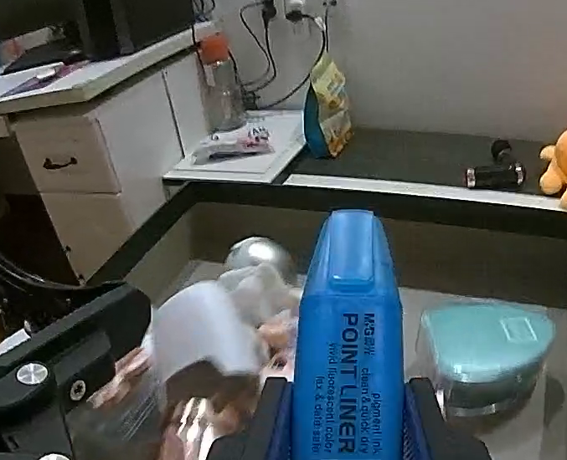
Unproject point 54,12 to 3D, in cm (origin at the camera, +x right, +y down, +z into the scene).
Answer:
(-70.2, -66.0, 135.6)

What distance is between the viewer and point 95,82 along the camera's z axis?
1.001 m

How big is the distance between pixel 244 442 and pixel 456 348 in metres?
0.165

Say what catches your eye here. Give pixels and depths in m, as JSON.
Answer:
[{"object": "teal lidded round container", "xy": [485, 345], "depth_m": 0.228}, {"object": "white desk", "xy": [60, 128], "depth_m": 1.051}]

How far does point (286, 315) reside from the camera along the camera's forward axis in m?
0.255

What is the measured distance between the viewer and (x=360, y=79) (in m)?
1.292

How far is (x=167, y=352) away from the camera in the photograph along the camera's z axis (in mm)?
232

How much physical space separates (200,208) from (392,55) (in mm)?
996

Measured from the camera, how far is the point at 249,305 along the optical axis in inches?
10.69

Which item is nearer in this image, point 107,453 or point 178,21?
point 107,453

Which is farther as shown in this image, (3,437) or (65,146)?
(65,146)

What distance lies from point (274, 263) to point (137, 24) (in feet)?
3.459

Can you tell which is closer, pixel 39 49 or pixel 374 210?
pixel 374 210

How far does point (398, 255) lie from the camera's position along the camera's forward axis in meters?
0.329

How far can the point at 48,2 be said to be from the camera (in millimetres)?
1345

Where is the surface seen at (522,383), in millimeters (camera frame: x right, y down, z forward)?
(114, 74, 222)

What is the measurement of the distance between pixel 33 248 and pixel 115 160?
1117 millimetres

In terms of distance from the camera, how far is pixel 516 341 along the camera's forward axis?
0.228 m
